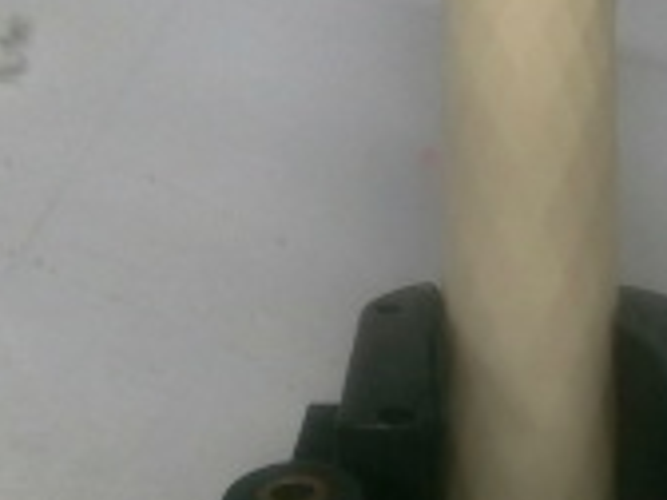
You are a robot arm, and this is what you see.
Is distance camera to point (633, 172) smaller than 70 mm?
no
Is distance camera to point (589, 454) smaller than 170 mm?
yes
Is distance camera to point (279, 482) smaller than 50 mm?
no
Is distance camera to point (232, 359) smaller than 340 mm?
yes
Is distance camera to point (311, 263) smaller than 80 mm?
no
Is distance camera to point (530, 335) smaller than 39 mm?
no
